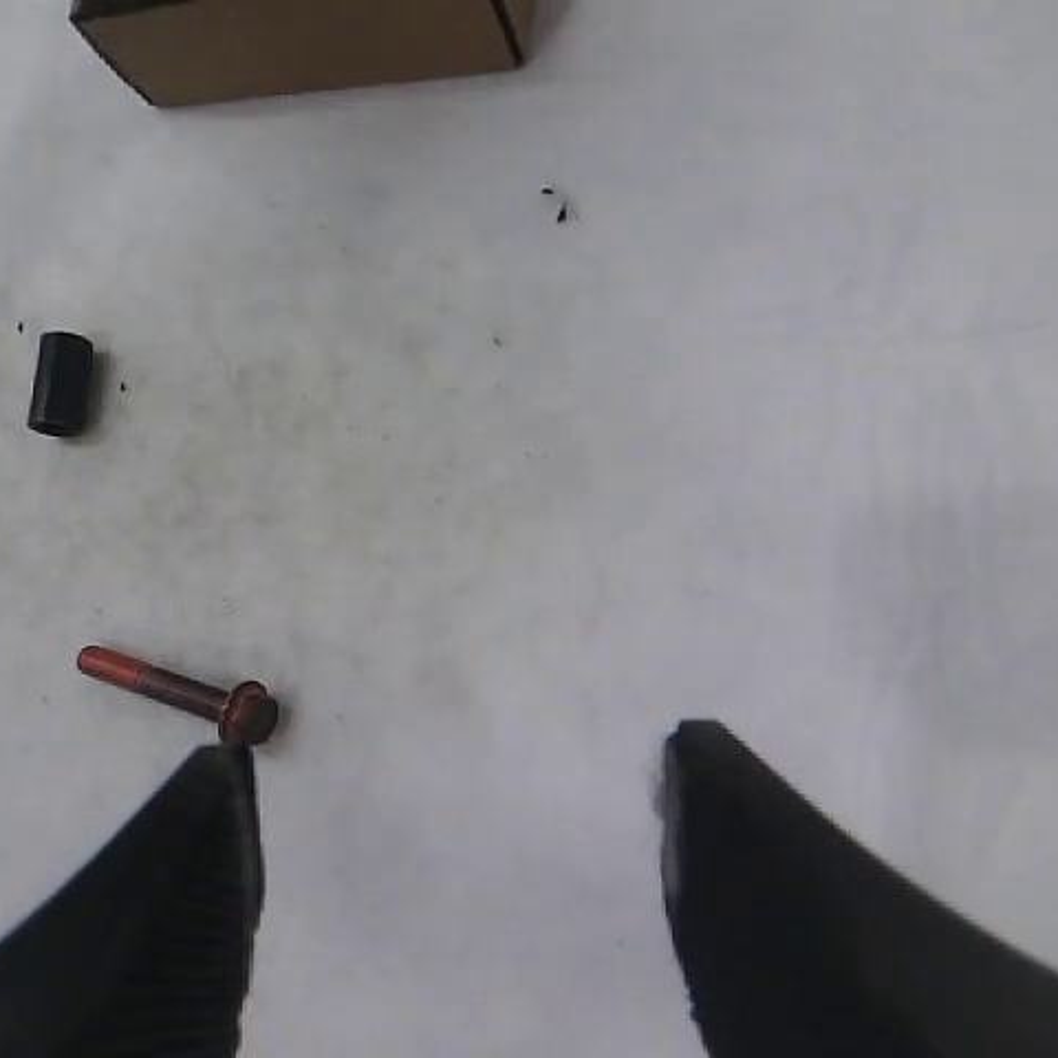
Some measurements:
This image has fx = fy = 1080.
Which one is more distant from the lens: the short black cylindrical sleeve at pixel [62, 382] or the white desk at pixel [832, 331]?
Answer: short black cylindrical sleeve
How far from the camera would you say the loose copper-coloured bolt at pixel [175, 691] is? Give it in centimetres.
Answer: 33.7
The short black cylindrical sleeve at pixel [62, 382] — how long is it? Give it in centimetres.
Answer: 3.6
